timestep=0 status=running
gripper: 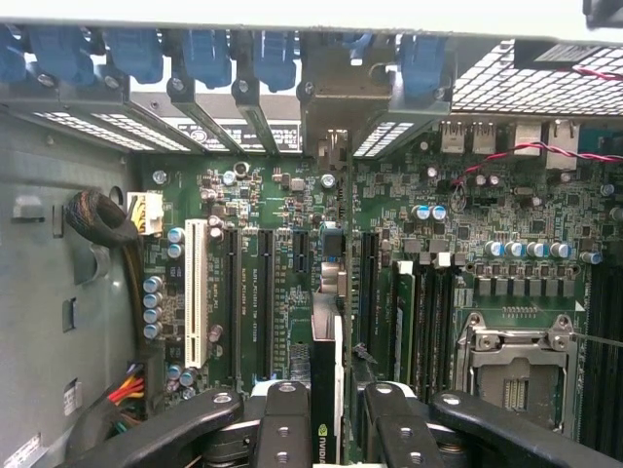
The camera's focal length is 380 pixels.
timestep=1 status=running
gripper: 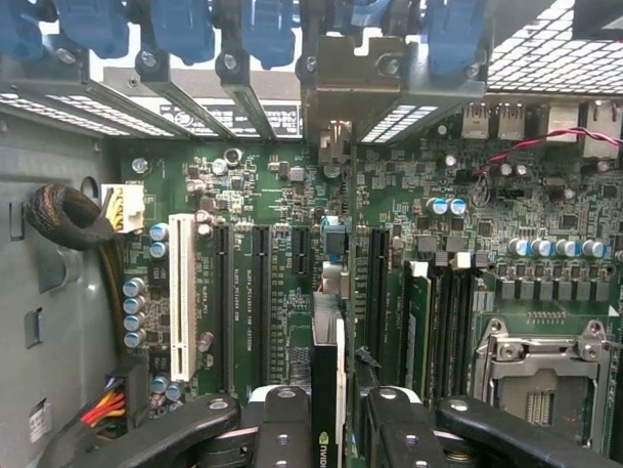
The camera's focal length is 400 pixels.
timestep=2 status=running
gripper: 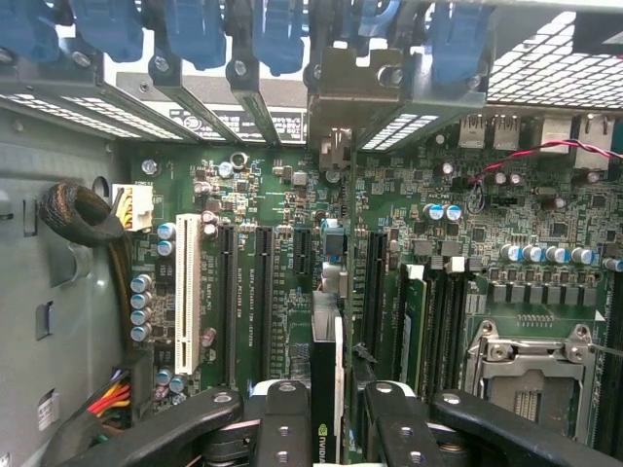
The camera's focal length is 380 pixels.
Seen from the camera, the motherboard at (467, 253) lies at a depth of 215mm.
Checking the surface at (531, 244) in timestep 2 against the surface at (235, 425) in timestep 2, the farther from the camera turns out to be the surface at (531, 244) in timestep 2.
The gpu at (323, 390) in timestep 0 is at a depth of 117mm.
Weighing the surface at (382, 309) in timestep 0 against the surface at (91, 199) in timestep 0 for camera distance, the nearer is the surface at (91, 199) in timestep 0.
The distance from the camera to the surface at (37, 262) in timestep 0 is 151mm.
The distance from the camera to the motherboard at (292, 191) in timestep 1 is 212mm.
